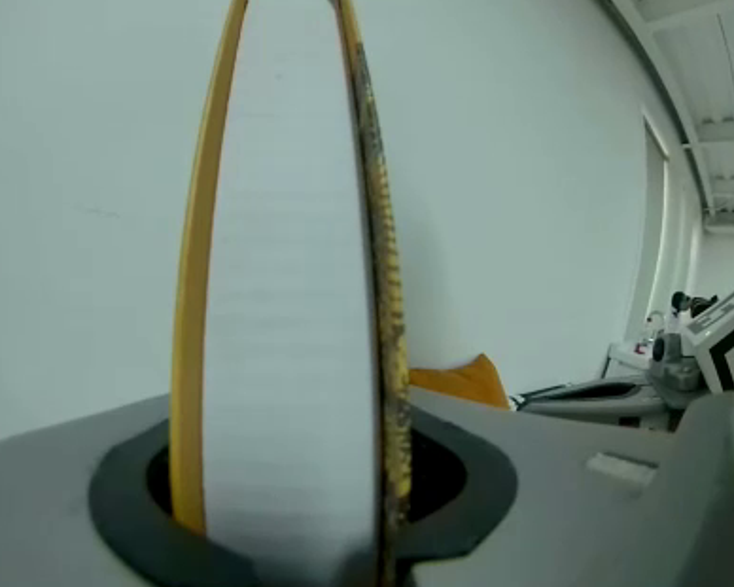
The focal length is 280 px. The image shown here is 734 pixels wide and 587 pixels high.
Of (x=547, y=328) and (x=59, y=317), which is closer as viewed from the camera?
(x=59, y=317)

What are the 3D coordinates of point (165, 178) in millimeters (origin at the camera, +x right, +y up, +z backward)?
(-345, 193, -386)

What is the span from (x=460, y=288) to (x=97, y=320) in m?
0.813

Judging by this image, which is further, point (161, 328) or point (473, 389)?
point (473, 389)

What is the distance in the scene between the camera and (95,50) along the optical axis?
0.246 metres

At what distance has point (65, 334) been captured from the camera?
0.351m

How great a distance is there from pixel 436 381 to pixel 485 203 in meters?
0.461

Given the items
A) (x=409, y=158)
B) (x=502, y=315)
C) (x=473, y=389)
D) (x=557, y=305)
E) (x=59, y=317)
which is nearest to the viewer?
(x=59, y=317)

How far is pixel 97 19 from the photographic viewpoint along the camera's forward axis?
223mm

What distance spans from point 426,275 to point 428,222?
12.4 centimetres

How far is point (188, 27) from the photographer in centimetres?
32.0

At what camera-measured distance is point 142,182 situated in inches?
14.47

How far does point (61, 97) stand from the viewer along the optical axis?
0.797 feet

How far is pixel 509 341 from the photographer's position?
2.936 feet

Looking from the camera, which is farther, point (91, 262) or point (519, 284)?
point (519, 284)

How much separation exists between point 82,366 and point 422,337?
2.458ft

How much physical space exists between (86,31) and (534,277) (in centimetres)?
130.9

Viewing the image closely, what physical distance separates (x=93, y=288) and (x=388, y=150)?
0.655 m

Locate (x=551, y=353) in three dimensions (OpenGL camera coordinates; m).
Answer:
(0.698, -0.239, -1.042)

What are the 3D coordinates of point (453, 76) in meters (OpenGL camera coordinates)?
(0.248, 0.537, -0.607)

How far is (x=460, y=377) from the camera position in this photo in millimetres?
698

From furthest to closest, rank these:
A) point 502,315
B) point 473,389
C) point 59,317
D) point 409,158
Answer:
1. point 502,315
2. point 473,389
3. point 409,158
4. point 59,317

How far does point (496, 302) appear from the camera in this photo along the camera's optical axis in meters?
0.824
